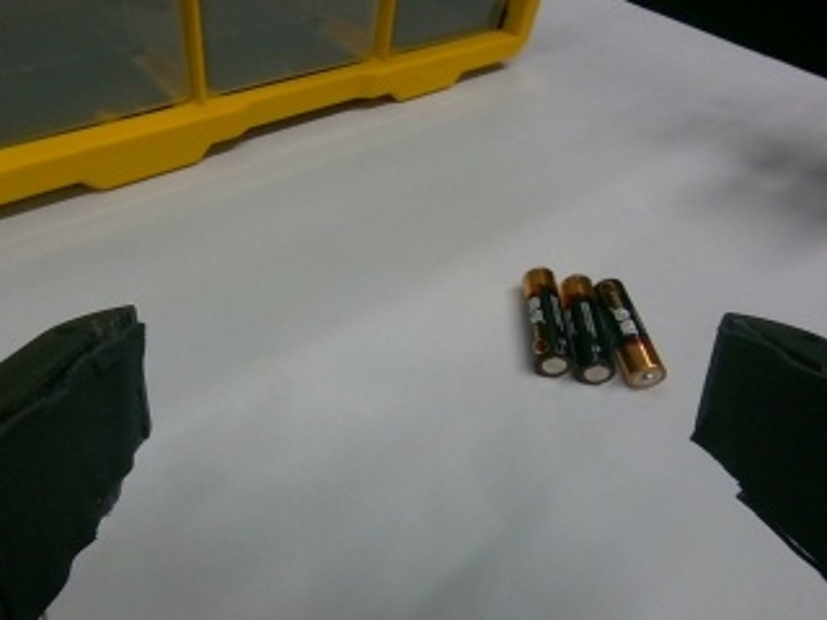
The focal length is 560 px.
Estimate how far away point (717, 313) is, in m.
0.255
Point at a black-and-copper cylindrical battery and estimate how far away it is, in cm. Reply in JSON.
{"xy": [538, 282], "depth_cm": 23.4}
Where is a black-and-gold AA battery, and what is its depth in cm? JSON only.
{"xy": [637, 355], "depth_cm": 21.3}
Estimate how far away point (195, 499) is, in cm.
16.7
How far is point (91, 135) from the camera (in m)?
0.246
